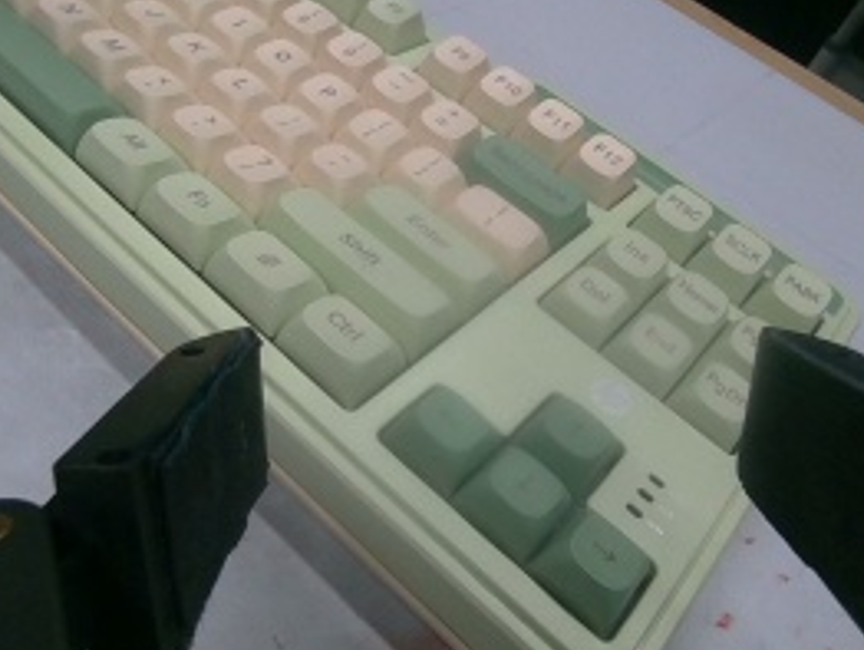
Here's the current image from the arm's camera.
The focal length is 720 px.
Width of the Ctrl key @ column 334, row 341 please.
2.2 cm.
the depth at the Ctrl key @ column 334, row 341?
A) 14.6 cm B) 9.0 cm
A
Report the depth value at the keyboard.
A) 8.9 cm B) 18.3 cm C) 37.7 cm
B
